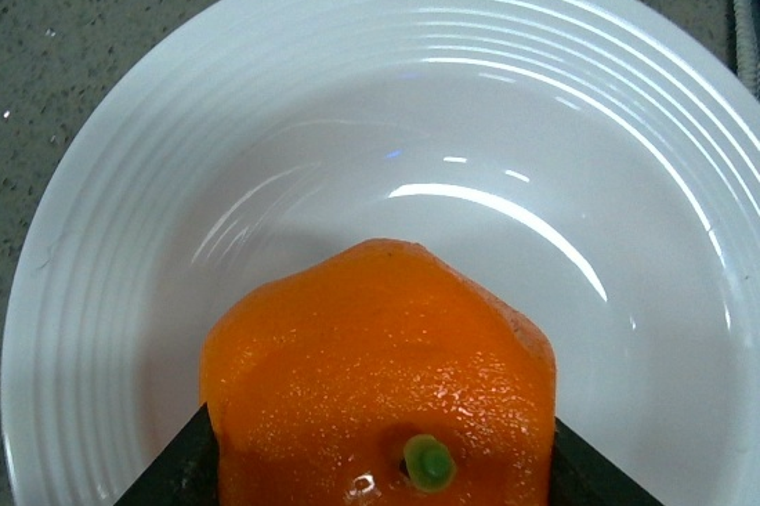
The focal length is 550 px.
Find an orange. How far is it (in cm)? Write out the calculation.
Pixel: (362, 353)
Endpoints: (217, 434), (553, 434)
Span in the image = 553 − 217 = 336 px
True span ≈ 5.1 cm
Distance = focal length × true span ÷ span in the image = 550 × 5.1 ÷ 336 = 8.3 cm
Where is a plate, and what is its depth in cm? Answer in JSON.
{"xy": [536, 132], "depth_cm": 16.0}
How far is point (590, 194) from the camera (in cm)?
16.4
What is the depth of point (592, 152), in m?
0.16
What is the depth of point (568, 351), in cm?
16.9
